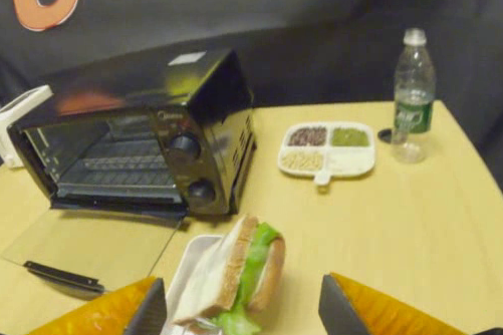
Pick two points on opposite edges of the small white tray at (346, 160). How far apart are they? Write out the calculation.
True size ≈ 16.4 cm
Edge pixels: (278, 153), (374, 153)
Size in the image = 374 - 278 = 96 px
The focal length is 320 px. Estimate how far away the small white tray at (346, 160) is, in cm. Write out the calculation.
Depth = focal length · true size / size in the image = 320 · 16.4 / 96 = 54.7 cm
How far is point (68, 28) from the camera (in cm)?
75.4
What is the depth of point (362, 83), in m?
0.686
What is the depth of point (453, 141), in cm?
48.2
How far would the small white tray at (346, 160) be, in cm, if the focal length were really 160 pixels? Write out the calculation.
Depth = focal length · true size / size in the image = 160 · 16.4 / 96 = 27.3 cm
